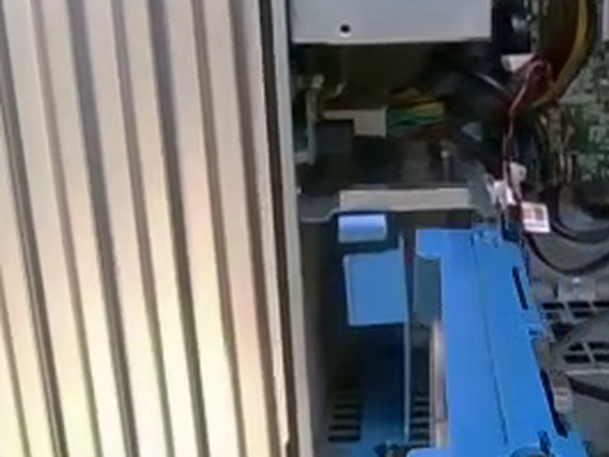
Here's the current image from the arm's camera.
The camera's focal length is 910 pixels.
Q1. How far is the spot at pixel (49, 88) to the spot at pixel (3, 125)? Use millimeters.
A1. 32 millimeters

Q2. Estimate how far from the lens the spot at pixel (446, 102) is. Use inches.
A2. 15.2 inches

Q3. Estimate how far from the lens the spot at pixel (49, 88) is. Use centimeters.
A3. 48.7 centimeters

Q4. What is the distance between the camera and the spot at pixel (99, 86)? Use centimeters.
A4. 48.1 centimeters

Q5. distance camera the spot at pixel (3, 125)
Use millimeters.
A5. 494 millimeters

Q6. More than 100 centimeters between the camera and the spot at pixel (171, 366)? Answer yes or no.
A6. no

